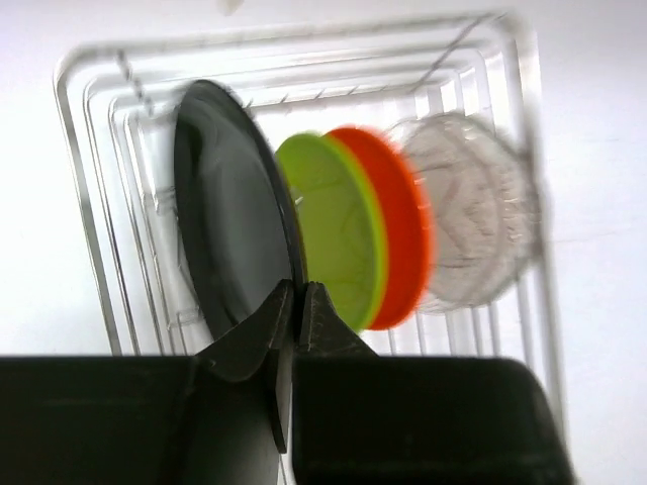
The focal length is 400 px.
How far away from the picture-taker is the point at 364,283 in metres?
0.250

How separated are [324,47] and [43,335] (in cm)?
35.3

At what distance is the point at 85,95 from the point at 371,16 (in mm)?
261

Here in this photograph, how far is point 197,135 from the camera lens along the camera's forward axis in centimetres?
18.8

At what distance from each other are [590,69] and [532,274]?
223 millimetres

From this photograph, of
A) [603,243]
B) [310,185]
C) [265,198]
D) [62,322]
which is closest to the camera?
[265,198]

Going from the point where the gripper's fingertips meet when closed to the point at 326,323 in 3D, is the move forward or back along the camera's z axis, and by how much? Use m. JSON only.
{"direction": "back", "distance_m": 0.050}

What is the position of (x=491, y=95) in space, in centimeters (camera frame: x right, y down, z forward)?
(17.6, -15.1, 39.4)

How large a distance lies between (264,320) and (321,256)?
18.4 centimetres

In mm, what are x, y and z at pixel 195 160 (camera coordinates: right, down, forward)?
(-60, -43, 199)

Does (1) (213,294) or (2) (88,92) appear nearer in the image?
(1) (213,294)

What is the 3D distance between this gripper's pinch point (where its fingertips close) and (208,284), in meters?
0.096

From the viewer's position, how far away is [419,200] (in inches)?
9.37

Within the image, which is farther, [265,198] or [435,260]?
[435,260]

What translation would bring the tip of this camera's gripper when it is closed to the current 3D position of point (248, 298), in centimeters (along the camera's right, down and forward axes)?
(-2.8, 0.9, 4.7)

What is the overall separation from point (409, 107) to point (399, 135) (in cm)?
2.9

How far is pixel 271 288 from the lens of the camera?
17.6 cm

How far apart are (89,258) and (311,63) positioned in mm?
261

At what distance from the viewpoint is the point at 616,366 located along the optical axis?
0.448m

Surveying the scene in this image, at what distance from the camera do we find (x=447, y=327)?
40.6 cm

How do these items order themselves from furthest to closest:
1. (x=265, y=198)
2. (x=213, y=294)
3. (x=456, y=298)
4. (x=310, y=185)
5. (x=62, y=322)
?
1. (x=62, y=322)
2. (x=456, y=298)
3. (x=310, y=185)
4. (x=213, y=294)
5. (x=265, y=198)

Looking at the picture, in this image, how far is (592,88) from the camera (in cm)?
41.4

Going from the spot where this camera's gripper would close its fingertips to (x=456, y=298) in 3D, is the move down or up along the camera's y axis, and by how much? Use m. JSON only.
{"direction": "down", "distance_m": 0.025}

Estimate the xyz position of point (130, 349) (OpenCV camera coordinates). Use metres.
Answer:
(-0.164, 0.091, 0.350)

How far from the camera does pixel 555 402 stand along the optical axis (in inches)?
17.21

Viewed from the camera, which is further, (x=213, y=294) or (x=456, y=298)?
(x=456, y=298)

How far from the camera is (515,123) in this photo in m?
0.402
